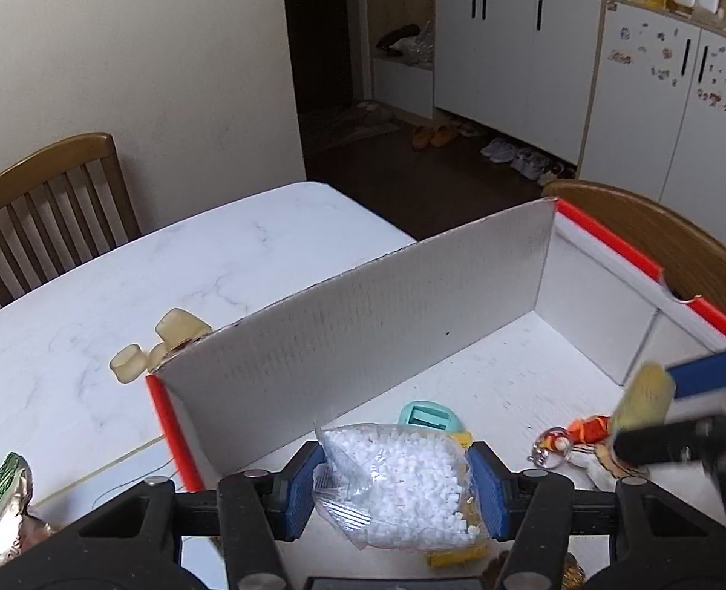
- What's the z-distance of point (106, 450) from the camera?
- Around 28.4 cm.
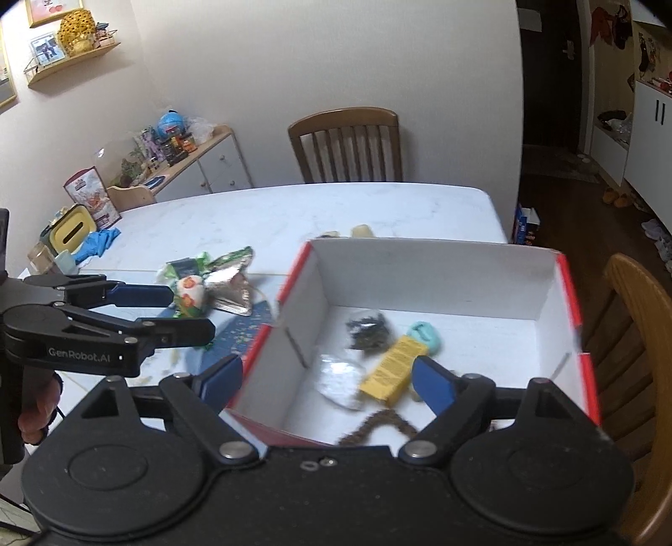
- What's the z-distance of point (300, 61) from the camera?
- Around 100.7 cm.
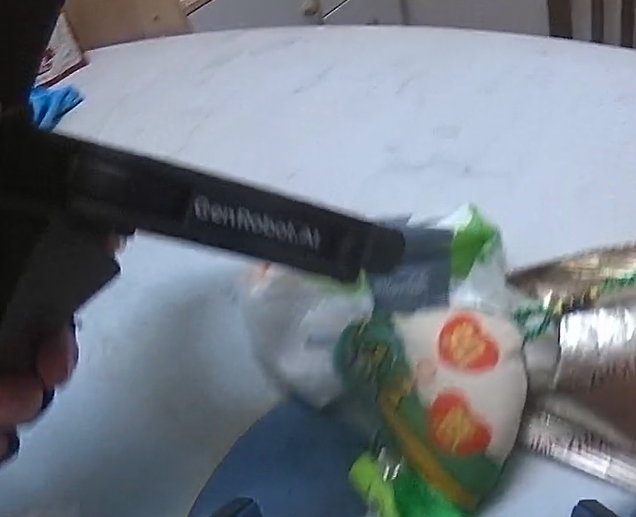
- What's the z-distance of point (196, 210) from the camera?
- Around 16.1 cm.
